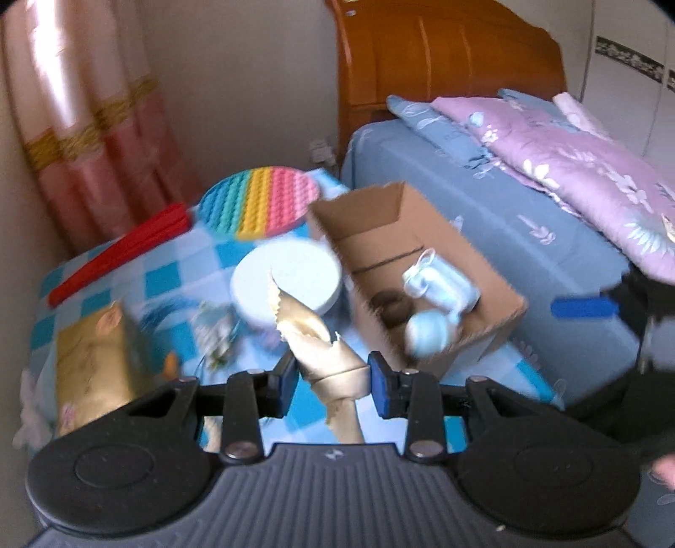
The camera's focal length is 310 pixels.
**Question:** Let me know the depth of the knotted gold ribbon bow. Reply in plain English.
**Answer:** The knotted gold ribbon bow sits about 0.138 m away.

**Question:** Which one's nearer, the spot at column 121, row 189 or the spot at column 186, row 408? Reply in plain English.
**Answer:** That's the spot at column 186, row 408.

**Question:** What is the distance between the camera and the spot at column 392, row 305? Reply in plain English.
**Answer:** The depth is 0.326 m.

